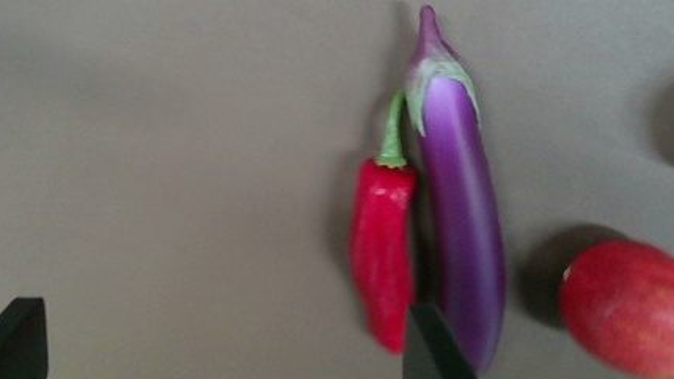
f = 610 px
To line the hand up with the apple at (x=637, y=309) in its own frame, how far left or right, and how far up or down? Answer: Right by 0.215 m, then down by 0.063 m.
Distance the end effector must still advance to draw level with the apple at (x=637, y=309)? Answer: 0.163 m.
